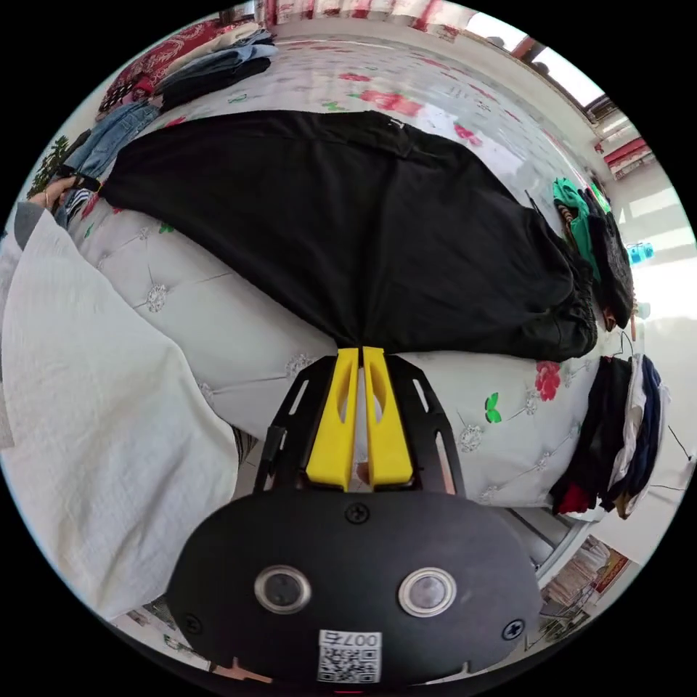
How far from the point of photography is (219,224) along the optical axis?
0.16m

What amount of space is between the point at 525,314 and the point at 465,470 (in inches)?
8.08

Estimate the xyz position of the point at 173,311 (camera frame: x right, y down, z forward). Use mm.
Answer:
(-187, -49, 164)

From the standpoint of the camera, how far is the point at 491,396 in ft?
0.66

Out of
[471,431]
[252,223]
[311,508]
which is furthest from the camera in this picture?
[471,431]

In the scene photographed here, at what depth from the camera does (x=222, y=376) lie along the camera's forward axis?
0.17m

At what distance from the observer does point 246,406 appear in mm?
175

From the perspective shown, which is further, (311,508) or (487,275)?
(487,275)

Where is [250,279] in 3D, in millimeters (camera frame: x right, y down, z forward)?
(-95, -74, 173)

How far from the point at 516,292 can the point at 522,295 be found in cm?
1.2

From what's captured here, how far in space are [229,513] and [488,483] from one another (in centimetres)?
30.3

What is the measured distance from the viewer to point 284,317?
0.583 ft

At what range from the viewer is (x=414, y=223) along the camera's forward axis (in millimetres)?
179

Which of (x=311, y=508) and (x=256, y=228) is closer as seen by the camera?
(x=311, y=508)

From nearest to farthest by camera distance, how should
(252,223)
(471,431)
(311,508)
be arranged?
(311,508) → (252,223) → (471,431)

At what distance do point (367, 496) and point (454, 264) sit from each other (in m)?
0.22

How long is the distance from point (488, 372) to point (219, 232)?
1.086 ft

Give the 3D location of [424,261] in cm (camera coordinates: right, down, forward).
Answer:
(7.3, -9.6, 18.3)

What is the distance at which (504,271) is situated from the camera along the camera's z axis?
7.69 inches

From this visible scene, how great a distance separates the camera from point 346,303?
174mm

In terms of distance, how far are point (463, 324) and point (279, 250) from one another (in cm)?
19.6

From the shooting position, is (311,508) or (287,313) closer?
(311,508)

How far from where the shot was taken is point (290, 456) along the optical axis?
64 mm
